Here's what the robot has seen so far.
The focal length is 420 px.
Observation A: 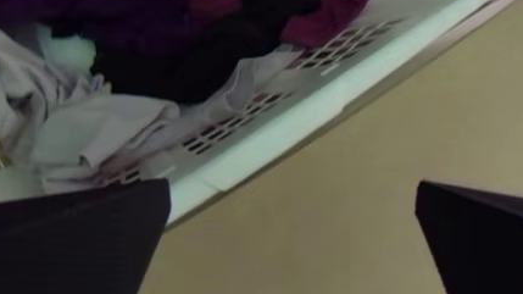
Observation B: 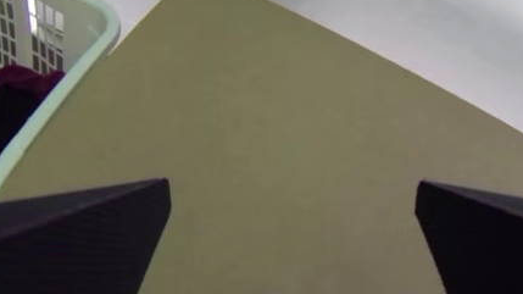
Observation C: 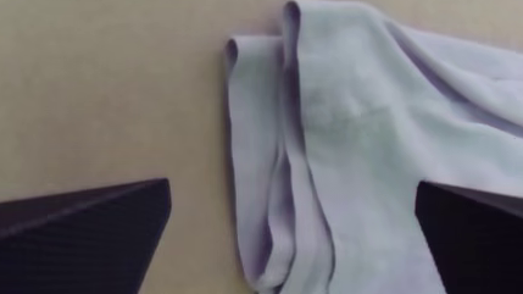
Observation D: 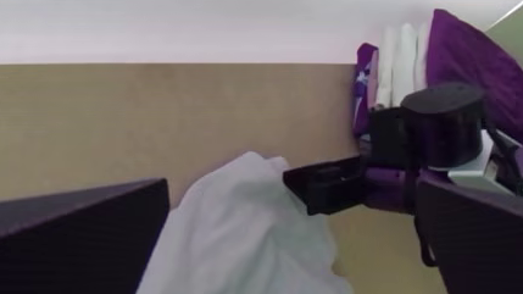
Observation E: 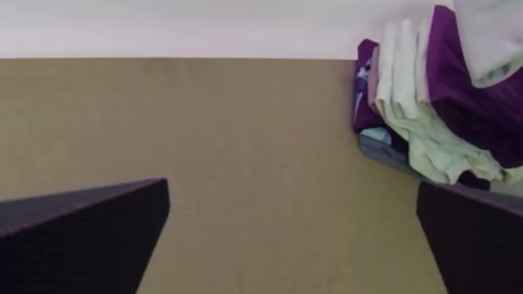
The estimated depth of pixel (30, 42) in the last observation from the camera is 16.9 inches.
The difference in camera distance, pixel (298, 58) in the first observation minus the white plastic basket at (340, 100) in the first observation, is 6.7 inches.
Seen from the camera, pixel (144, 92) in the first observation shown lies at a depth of 17.7 inches.
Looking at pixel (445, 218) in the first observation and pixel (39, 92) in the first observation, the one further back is pixel (39, 92) in the first observation.
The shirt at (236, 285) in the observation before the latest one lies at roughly 16.7 inches from the camera.
